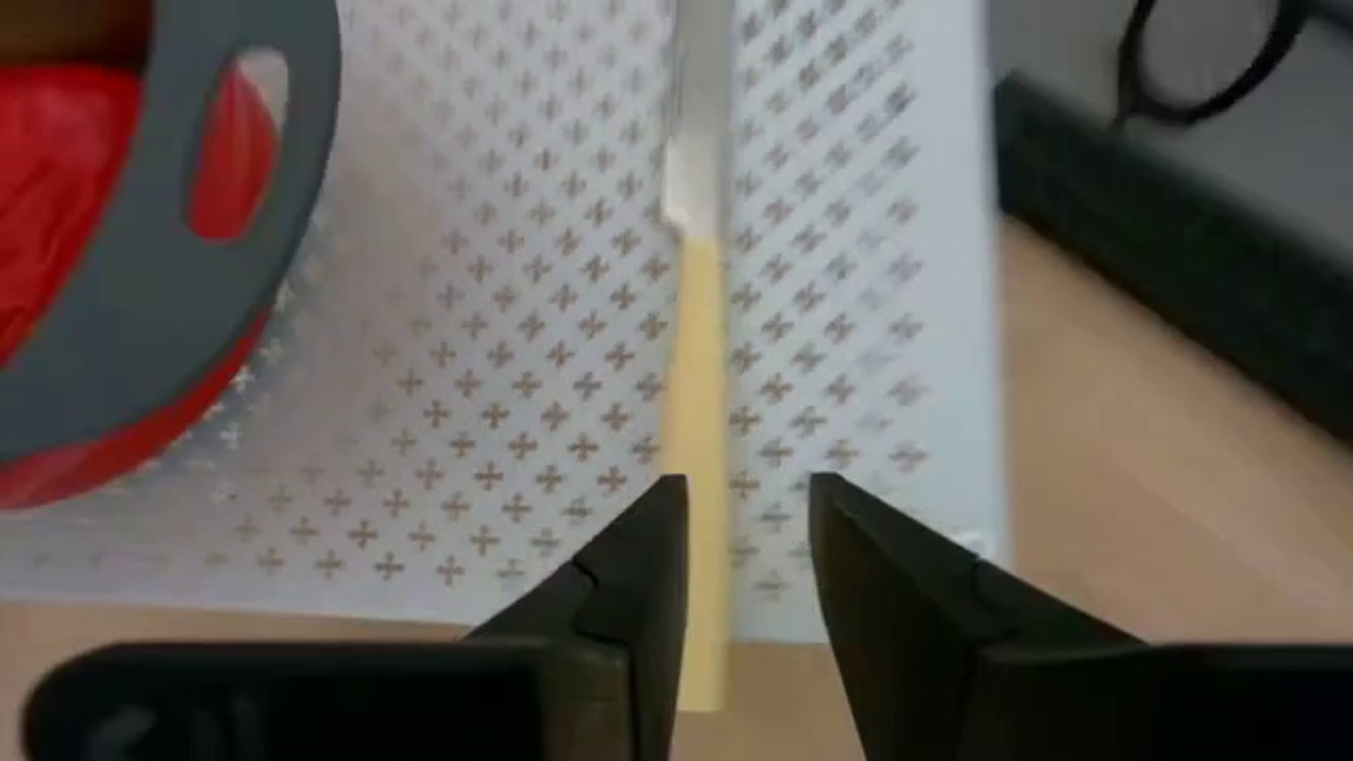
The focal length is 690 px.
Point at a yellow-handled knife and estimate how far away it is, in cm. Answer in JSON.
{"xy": [702, 91], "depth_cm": 19.0}
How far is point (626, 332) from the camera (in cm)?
17.9
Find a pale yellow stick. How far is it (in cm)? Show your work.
Location: (692, 411)
Edges: (690, 239), (700, 711)
Size in pixels = √((700 − 690)² + (711 − 239)²) = 472 px
Real size ≈ 11.3 cm
Depth = focal length × real size / size in pixels = 690 × 11.3 / 472 = 16.5 cm
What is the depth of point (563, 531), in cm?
17.0
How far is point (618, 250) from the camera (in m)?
0.184
